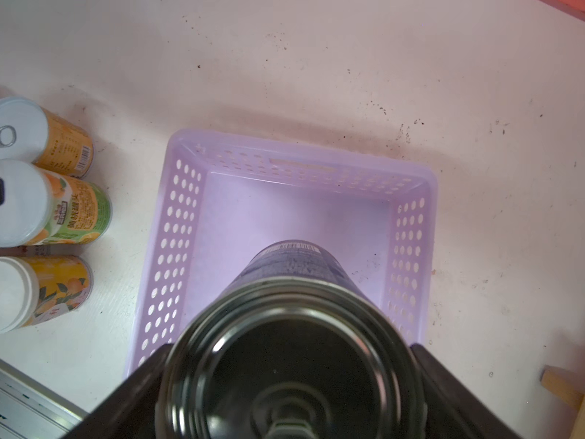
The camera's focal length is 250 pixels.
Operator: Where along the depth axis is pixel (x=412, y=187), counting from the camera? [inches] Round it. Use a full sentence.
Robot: Pixel (x=412, y=187) is at a depth of 10 in.
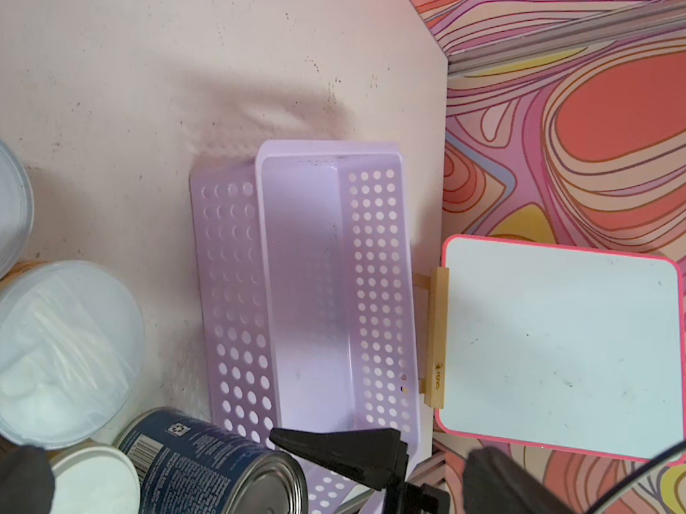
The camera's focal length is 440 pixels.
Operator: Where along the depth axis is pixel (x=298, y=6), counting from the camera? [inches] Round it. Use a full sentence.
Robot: Pixel (x=298, y=6) is at a depth of 18 in.
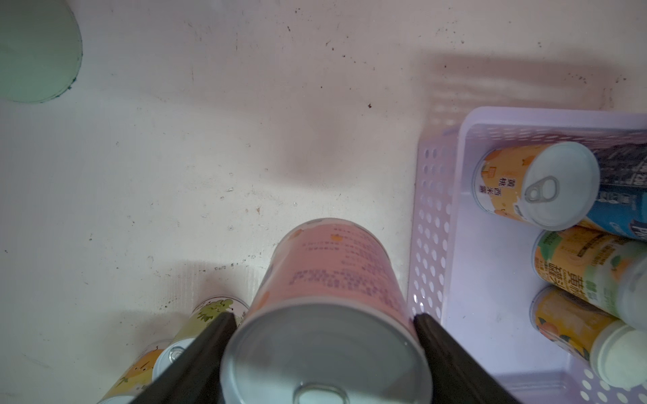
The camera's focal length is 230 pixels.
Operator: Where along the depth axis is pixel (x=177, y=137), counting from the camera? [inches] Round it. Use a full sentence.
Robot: Pixel (x=177, y=137) is at a depth of 9 in.
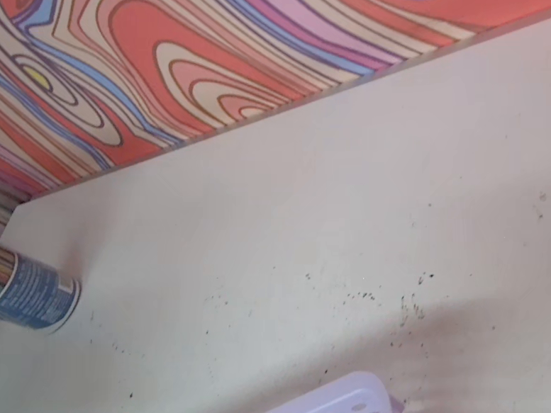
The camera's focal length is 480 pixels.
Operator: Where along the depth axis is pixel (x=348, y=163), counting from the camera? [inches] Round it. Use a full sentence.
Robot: Pixel (x=348, y=163) is at a depth of 18 in.
